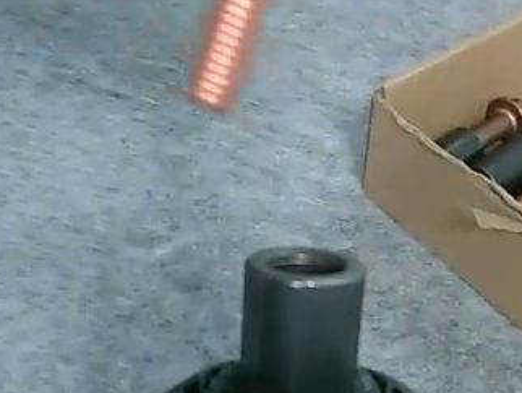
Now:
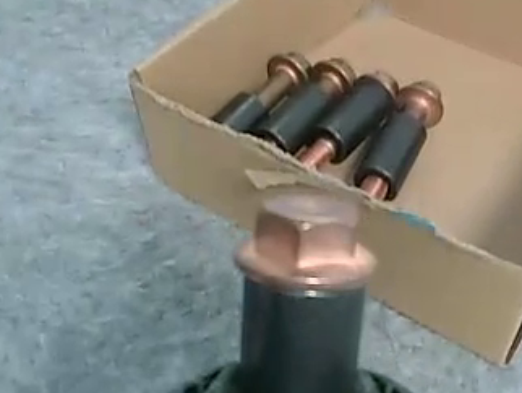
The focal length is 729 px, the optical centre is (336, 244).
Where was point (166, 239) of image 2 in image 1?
[363, 252]
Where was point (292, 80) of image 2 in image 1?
[511, 125]
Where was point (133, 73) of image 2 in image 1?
[380, 90]
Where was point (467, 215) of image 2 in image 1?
out of view
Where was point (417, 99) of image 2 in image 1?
out of view
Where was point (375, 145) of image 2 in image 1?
out of view
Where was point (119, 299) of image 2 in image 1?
hidden
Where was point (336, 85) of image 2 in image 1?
out of view
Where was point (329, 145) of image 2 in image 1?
out of view
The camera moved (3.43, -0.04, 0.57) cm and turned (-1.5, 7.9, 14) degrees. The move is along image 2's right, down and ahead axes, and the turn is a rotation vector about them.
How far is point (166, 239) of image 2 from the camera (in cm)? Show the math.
In image 1: (363, 252)
Lens distortion: small
Without the rotation = (363, 252) rotated by (1.5, -7.9, -14) degrees = (262, 239)
Disparity in x = 262 − 166 = 96 px
Pixels from centre = 262 − 336 = -74 px
Depth = (focal length × move right − pixels from centre × move ahead) ÷ disparity = (729 × 3.43 − (-74) × 0.57) ÷ 96 = (2500.47 − (-42.18)) ÷ 96 = 2542.65 ÷ 96 = 26.5 cm
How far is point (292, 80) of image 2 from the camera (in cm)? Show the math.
In image 1: (511, 125)
Lens distortion: small
Without the rotation = (511, 125) rotated by (1.5, -7.9, -14) degrees = (374, 82)
Disparity in x = 374 − 292 = 82 px
Pixels from centre = 374 − 336 = 38 px
Depth = (focal length × move right − pixels from centre × move ahead) ÷ disparity = (729 × 3.43 − 38 × 0.57) ÷ 82 = (2500.47 − 21.66) ÷ 82 = 2478.81 ÷ 82 = 30.2 cm
